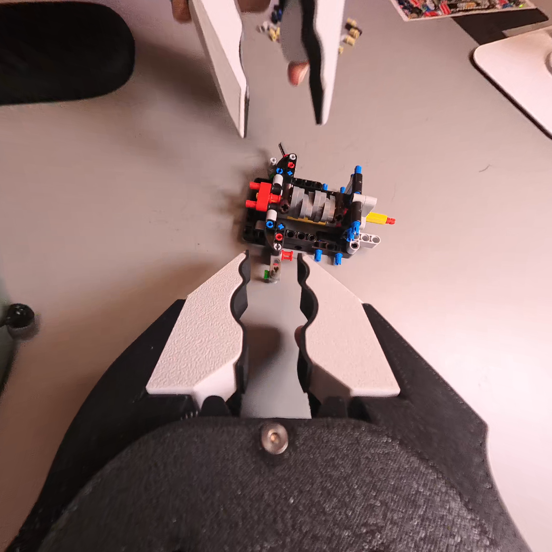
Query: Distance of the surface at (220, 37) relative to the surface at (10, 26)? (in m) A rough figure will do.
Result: Close to 0.27 m.
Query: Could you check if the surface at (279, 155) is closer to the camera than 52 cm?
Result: yep
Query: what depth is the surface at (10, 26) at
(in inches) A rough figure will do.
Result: That's 9 in.
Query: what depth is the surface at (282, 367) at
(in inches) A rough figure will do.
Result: Roughly 6 in from the viewpoint.
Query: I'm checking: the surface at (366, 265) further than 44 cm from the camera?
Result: nope
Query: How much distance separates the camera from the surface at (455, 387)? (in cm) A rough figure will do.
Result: It's about 16 cm away.
